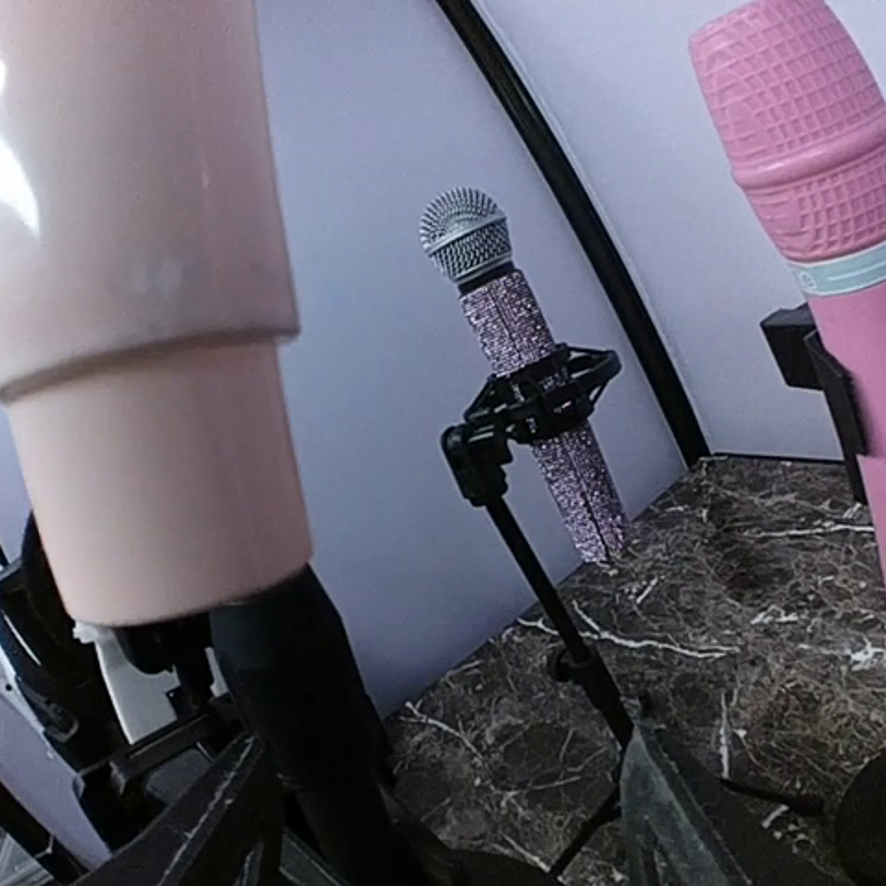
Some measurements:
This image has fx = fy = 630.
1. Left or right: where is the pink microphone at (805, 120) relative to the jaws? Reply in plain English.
With respect to the fingers, the pink microphone at (805, 120) is located on the right.
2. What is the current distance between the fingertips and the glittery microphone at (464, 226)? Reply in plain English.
Distance from the fingertips to the glittery microphone at (464, 226): 294mm.
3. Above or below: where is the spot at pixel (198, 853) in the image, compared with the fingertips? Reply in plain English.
The spot at pixel (198, 853) appears below the fingertips in the image.
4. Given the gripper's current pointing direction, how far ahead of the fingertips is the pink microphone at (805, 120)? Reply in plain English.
The gripper's remaining advance to be level with the pink microphone at (805, 120) is 63mm.
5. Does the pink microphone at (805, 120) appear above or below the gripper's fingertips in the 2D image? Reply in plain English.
In the 2D image, the pink microphone at (805, 120) is above the gripper's fingertips.
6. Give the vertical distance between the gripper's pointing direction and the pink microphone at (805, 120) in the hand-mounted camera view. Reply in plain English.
In the wrist view, the vertical jog that puts the tool tip in line with the pink microphone at (805, 120) is 103mm up.
